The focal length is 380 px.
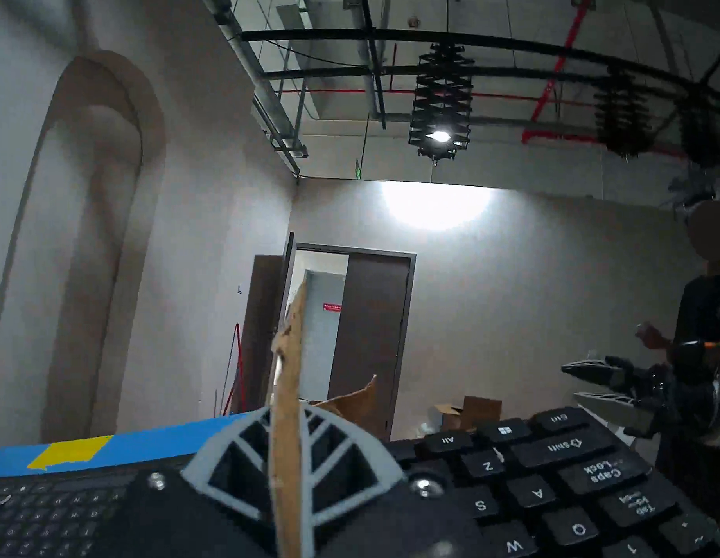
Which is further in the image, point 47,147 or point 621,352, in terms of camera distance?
point 621,352

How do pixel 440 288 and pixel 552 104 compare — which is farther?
pixel 552 104

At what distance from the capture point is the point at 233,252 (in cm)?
343.9

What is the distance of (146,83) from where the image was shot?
1.829 m

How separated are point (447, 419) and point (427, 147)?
2.479 m

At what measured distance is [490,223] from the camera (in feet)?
14.738

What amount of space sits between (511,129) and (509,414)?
441.3cm

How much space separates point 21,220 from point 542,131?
6.636 meters

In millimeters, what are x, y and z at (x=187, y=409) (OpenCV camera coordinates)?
(-1198, 924, 2475)

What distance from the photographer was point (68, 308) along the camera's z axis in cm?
164.6

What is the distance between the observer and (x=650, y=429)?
0.365 metres

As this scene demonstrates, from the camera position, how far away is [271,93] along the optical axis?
11.934ft

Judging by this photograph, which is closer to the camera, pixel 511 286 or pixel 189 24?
pixel 189 24

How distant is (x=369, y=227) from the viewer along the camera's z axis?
469.9 centimetres

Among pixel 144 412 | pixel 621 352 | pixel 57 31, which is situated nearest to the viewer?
pixel 57 31

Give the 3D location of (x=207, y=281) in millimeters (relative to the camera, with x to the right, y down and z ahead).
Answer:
(-1085, 10, 2627)

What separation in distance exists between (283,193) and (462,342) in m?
2.717

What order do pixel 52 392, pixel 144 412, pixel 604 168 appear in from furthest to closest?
1. pixel 604 168
2. pixel 144 412
3. pixel 52 392

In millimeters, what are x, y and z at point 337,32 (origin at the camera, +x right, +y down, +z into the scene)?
(-113, -1530, 2284)

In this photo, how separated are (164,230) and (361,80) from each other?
4.907 meters

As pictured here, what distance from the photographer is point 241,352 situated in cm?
378.3

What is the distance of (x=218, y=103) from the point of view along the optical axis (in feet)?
8.405

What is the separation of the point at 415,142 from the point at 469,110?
369 millimetres
